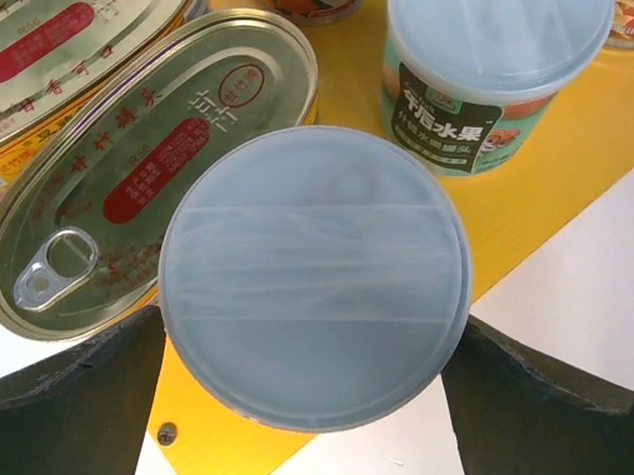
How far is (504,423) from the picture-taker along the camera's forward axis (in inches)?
3.90

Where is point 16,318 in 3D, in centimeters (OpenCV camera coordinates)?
(-10.3, 2.8, 16.2)

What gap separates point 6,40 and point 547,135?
22.9 cm

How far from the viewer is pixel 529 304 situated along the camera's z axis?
0.54 m

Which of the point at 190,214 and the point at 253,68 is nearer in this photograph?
the point at 190,214

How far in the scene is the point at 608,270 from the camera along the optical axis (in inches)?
21.29

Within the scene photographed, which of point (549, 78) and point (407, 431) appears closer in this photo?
point (549, 78)

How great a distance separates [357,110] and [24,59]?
0.456 feet

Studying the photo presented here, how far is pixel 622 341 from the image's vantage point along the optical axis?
0.52 m

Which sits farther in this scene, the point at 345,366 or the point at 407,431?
the point at 407,431

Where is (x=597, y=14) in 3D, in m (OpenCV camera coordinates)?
(0.082, -0.065, 0.147)

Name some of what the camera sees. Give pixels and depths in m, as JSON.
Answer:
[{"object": "small green-labelled can", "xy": [489, 46], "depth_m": 0.147}, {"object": "pale lid", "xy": [313, 279], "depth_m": 0.116}]

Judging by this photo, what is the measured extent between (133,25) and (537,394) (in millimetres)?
193

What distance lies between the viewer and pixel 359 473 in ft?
1.62

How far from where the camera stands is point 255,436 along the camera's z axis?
0.18 meters

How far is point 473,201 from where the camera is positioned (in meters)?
0.21

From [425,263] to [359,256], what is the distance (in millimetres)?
16

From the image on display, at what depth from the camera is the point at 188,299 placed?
0.12 meters
